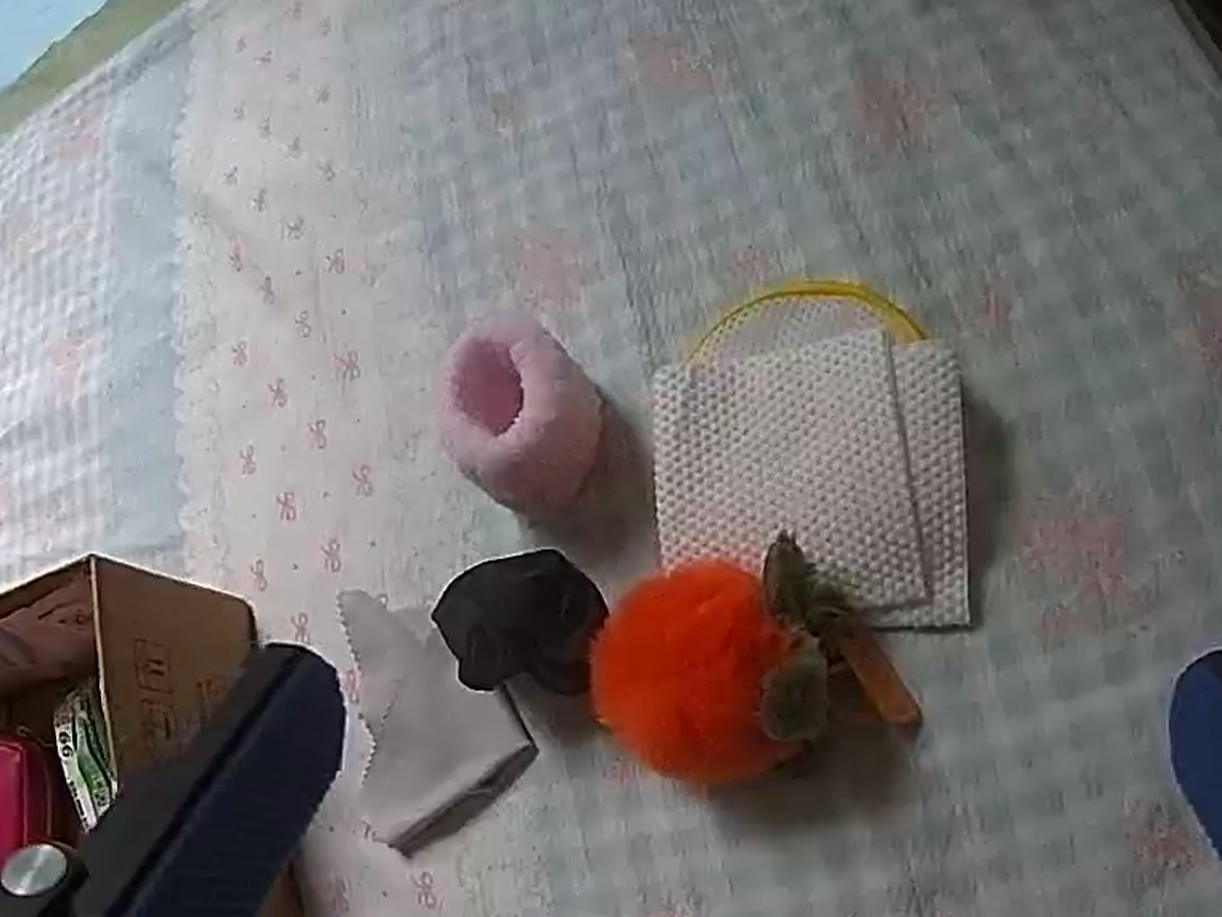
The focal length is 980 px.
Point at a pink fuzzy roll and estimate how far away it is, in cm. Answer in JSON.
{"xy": [519, 415], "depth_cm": 35.0}
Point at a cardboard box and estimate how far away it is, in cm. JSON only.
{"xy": [162, 646], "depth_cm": 34.8}
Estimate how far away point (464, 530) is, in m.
0.40
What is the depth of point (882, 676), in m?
0.32
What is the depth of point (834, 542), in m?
0.33
